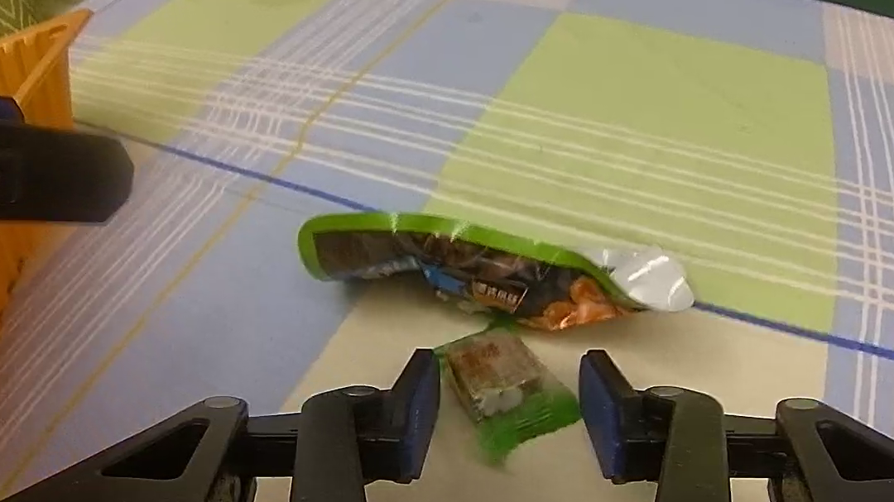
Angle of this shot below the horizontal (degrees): 47
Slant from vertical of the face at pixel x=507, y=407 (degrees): 36
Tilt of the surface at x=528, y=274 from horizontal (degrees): 61
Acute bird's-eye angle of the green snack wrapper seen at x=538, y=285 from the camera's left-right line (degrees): 12
